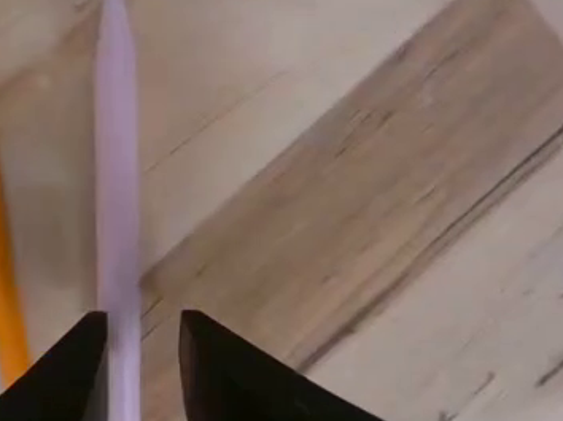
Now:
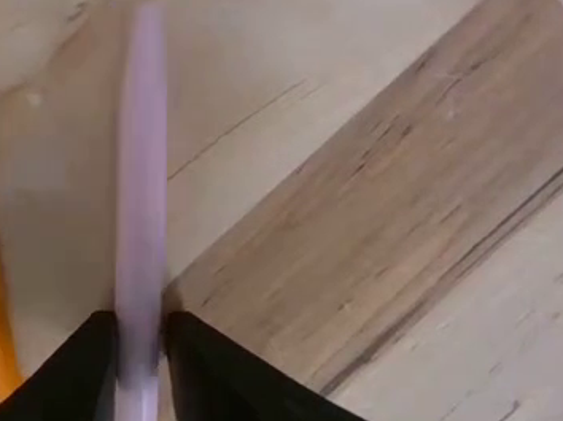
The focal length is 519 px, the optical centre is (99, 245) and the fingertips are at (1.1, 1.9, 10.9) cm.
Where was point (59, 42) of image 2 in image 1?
[68, 28]
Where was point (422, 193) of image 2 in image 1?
[401, 174]
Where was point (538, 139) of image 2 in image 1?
[510, 125]
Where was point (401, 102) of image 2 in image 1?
[381, 90]
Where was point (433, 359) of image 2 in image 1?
[413, 332]
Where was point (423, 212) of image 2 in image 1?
[403, 192]
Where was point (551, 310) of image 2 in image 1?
[523, 286]
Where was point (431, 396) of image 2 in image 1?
[410, 368]
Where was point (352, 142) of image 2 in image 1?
[334, 126]
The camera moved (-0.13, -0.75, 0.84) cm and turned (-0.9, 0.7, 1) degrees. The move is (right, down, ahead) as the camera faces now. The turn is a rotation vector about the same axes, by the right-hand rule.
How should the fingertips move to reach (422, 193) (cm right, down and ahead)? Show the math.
In image 1: (401, 174)
Lens distortion: small
Without the rotation = (401, 174) rotated by (0.9, -0.7, -1) degrees = (392, 161)
Parallax in y = 161 - 193 = -32 px
Pixels from centre = 161 - 245 = -84 px
Depth = (focal length * move down - pixels from centre * move ahead) / parallax = (519 * (-0.75) - (-84) * 0.84) / (-32) = (-389.25 - (-70.56)) / (-32) = -318.69 / (-32) = 10.0 cm
Right of the camera = (x - centre x) * depth / focal length = (422 - 99) * 10.0 / 519 = 6.2 cm
Down from the camera = (y - centre y) * depth / focal length = (193 - 245) * 10.0 / 519 = -1.0 cm
Offset = (right, down, depth) - fingertips = (6.2, -1.0, 10.0) - (1.1, 1.9, 10.9) = (5.1, -2.9, -0.9) cm
Would closing now pinch that exact spot? no
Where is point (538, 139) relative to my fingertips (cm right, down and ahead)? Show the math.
In image 1: (510, 125)
Lens distortion: small
Without the rotation = (510, 125) rotated by (0.9, -0.7, -1) degrees = (499, 110)
Parallax in x = 499 - 538 = -39 px
Pixels from centre = 499 - 99 = 400 px
Depth = (focal length * move right - pixels from centre * move ahead) / parallax = (519 * (-0.13) - 400 * 0.84) / (-39) = (-67.47 - 336) / (-39) = -403.47 / (-39) = 10.3 cm
Right of the camera = (x - centre x) * depth / focal length = (538 - 99) * 10.3 / 519 = 8.7 cm
Down from the camera = (y - centre y) * depth / focal length = (139 - 245) * 10.3 / 519 = -2.1 cm
Offset = (right, down, depth) - fingertips = (8.7, -2.1, 10.3) - (1.1, 1.9, 10.9) = (7.6, -4.0, -0.6) cm
Would closing now pinch that exact spot? no
